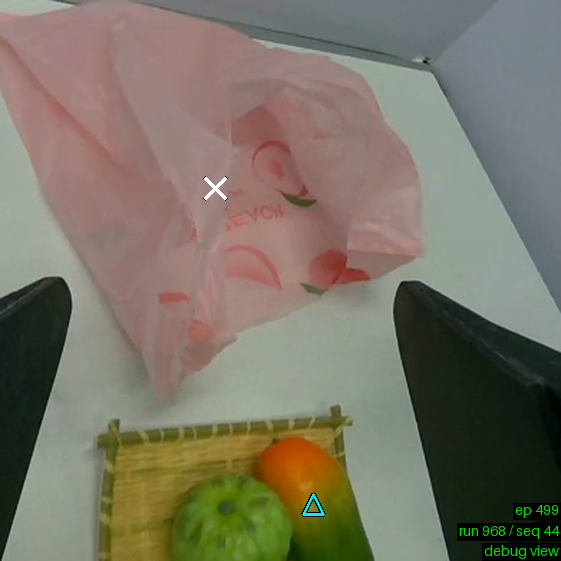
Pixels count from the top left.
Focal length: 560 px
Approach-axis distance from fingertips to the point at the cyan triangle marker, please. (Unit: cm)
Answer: 1.6 cm
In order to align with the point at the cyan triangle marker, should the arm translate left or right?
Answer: right
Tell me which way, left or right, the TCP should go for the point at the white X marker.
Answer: left
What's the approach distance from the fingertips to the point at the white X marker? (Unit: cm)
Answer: 17.1 cm
